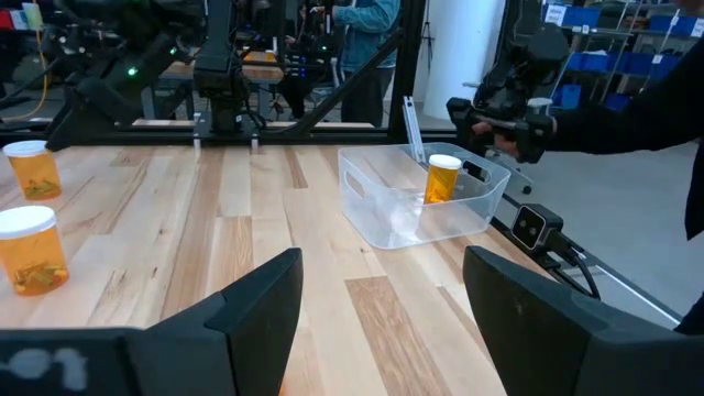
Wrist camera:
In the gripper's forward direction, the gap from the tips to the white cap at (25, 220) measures 17 centimeters.
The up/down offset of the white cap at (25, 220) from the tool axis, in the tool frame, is 6 centimeters down.
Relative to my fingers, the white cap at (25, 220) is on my left.
